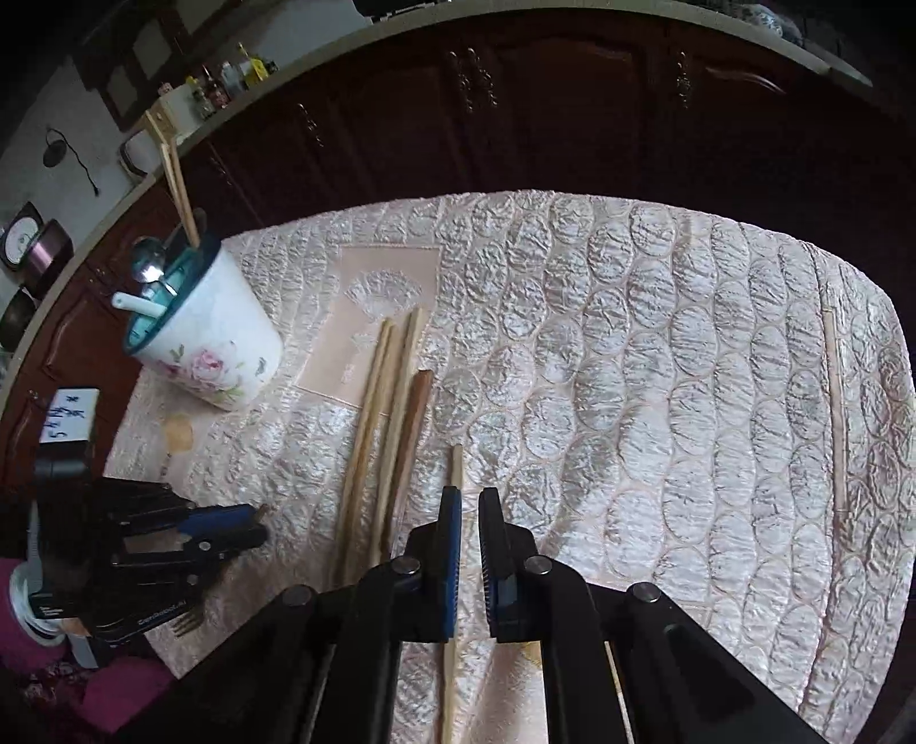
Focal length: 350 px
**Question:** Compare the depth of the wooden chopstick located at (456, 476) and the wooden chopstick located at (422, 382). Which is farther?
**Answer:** wooden chopstick located at (422, 382)

